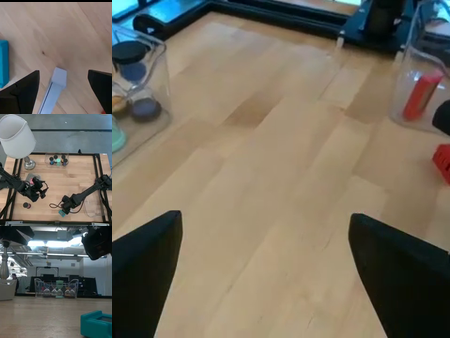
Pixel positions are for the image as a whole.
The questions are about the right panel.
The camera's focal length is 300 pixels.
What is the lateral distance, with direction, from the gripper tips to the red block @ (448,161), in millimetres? The left/right displacement of the red block @ (448,161) relative to the tool tip is 236 mm to the right.
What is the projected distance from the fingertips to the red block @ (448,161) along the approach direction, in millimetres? Moving straight along its axis, the tool tip reaches the level of the red block @ (448,161) after 237 mm.
